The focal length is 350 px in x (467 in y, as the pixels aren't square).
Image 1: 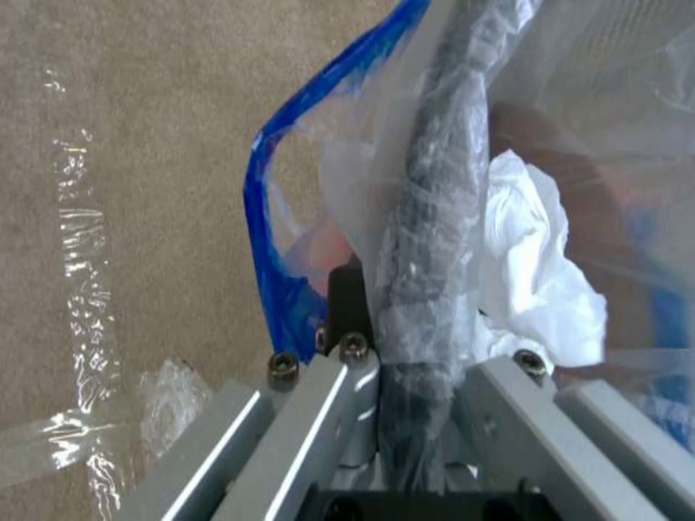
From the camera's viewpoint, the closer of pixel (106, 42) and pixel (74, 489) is pixel (74, 489).
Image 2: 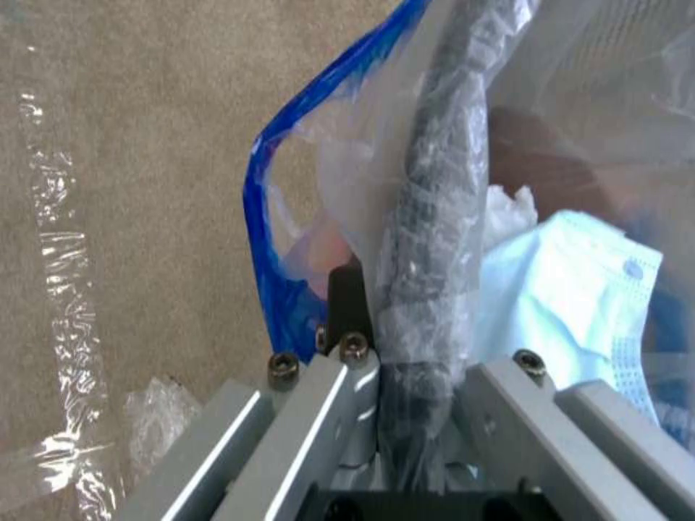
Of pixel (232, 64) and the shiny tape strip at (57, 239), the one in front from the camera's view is the shiny tape strip at (57, 239).
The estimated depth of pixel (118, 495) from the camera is 37.9cm.
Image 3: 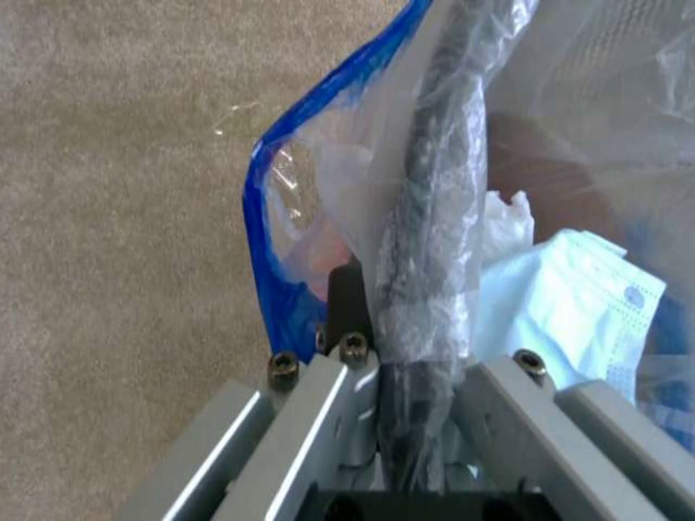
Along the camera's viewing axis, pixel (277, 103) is 42.0cm out.
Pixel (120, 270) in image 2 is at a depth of 41.6cm.
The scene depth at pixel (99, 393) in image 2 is 39.2cm.
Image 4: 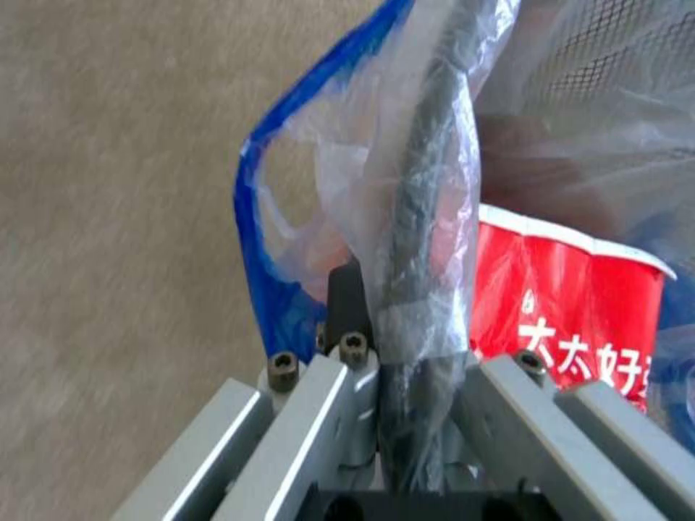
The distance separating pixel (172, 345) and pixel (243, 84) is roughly 26.9cm.
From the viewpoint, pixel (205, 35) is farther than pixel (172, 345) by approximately 6.1cm.
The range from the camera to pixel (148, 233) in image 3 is 38.1cm.
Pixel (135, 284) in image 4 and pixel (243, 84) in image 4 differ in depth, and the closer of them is pixel (135, 284) in image 4.
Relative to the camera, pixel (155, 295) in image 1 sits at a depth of 41.4cm.
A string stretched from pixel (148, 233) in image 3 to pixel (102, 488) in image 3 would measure 19.6cm.
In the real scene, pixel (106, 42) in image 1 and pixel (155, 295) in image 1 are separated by 24.3cm, point to point.
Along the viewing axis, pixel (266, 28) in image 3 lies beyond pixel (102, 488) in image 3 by 8.1cm.
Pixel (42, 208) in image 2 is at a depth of 39.9cm.
